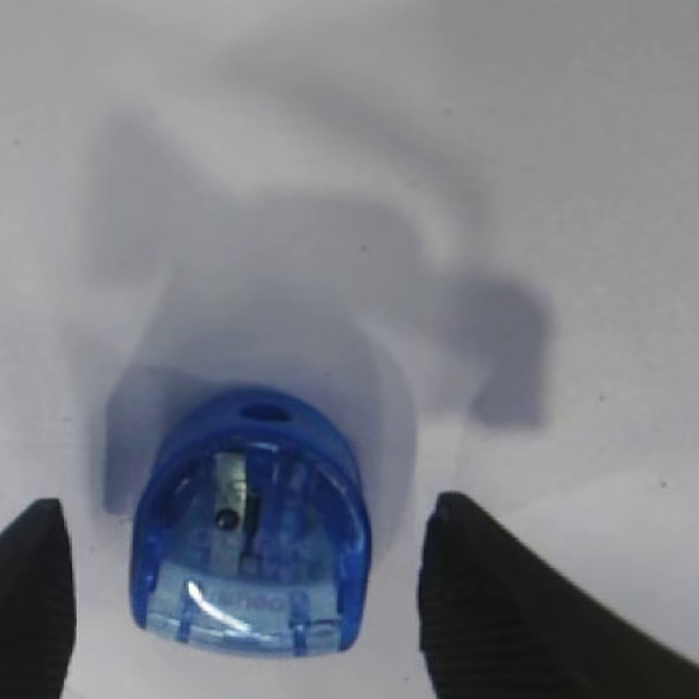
The camera's distance to the translucent blue plastic pencil sharpener comes out to 12.0 centimeters.
